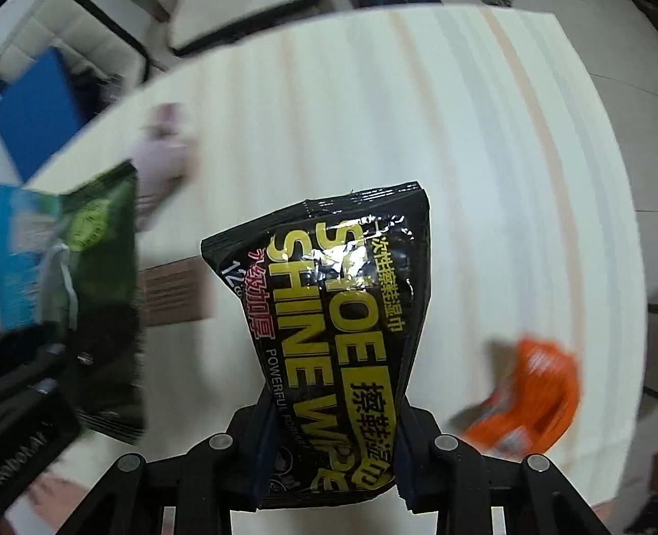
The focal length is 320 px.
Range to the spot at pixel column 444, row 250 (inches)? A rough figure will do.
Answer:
7 in
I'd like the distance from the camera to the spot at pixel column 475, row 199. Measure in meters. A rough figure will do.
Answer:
0.16 m
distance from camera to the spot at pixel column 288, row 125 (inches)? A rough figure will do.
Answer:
7 in
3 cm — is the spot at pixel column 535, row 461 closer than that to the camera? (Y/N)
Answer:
N
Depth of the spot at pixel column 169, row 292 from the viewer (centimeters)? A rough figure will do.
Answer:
21 cm
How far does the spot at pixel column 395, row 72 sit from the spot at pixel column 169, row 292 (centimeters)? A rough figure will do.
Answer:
22 cm
